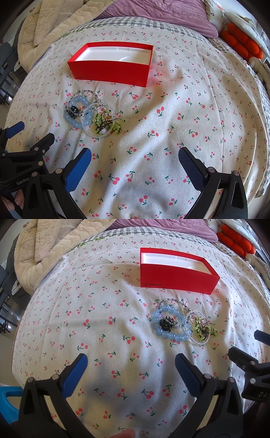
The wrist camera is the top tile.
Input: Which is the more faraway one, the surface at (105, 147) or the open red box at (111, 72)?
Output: The open red box at (111, 72) is the more distant one.
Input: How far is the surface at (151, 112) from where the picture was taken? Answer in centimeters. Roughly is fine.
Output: It's roughly 17 cm from the lens.
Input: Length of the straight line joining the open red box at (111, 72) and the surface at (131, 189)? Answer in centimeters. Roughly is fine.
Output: It's about 21 cm.
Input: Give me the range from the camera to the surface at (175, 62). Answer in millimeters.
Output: I'd estimate 241 mm.
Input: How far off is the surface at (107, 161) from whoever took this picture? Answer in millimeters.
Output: It's roughly 146 mm from the lens.
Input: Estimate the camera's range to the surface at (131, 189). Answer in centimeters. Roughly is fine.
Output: Estimated at 13 cm.
